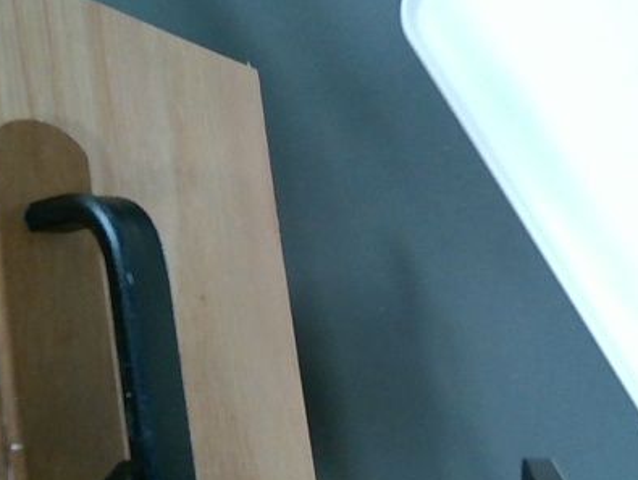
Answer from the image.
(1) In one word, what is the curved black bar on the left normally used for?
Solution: Gripping
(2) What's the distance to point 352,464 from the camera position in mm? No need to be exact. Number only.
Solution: 419
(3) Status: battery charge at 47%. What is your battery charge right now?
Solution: My battery charge is at 47%.
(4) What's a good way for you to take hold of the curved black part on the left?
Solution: Close your gripper around its long straight section.
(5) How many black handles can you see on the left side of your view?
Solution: I can see one black handle.
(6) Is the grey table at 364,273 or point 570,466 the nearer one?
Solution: point 570,466
